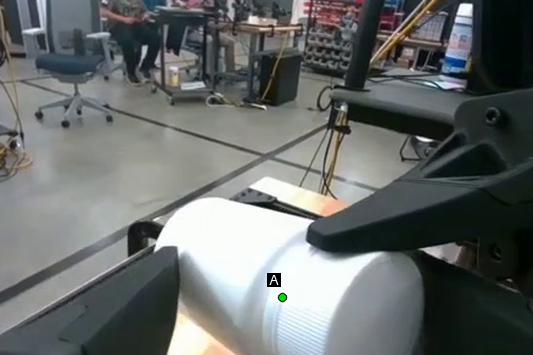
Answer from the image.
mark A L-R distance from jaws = 5 mm to the left
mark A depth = 82 mm
